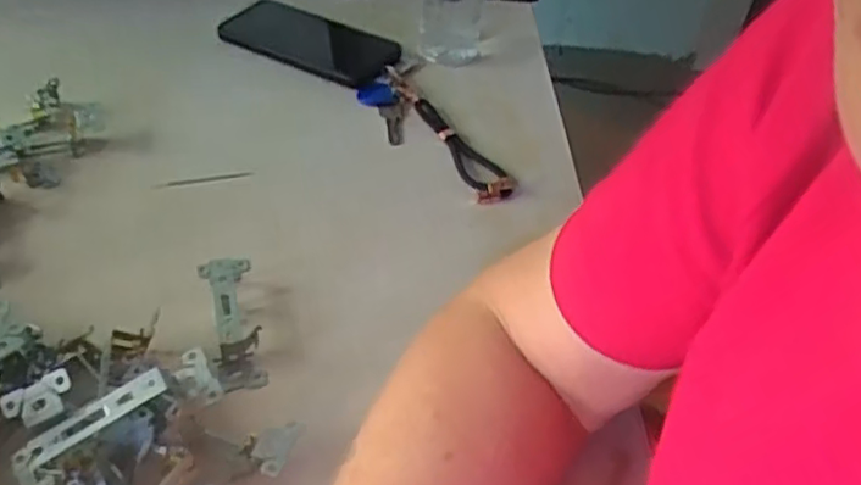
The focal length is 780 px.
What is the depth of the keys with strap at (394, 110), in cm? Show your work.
Opposite edges: (385, 67), (490, 203)
True size ≈ 14.3 cm
Size in pixels = √((490 − 385)² + (203 − 67)²) = 172 px
Distance = focal length × true size ÷ size in pixels = 780 × 14.3 ÷ 172 = 64.8 cm
